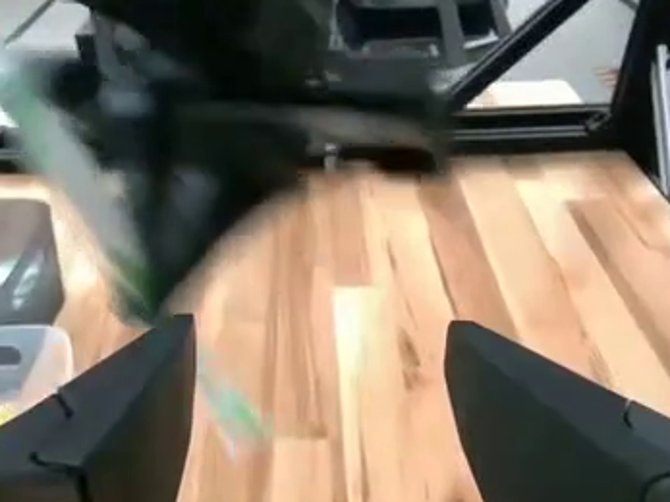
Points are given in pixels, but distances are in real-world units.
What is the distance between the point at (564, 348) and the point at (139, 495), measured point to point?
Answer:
433 millimeters
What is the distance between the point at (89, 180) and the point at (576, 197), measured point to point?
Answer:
510 millimeters
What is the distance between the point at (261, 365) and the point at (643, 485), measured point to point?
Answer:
396 millimeters
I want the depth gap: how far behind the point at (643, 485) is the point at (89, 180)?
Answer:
159 millimeters
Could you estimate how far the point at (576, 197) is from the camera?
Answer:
619 millimeters
